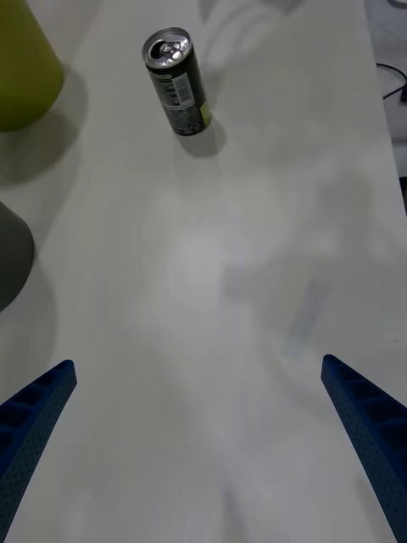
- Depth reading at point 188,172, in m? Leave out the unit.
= 0.405
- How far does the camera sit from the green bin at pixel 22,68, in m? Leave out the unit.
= 0.427
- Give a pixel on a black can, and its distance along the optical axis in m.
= 177,80, 0.333 m
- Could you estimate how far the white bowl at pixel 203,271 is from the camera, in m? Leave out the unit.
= no white bowl in this image
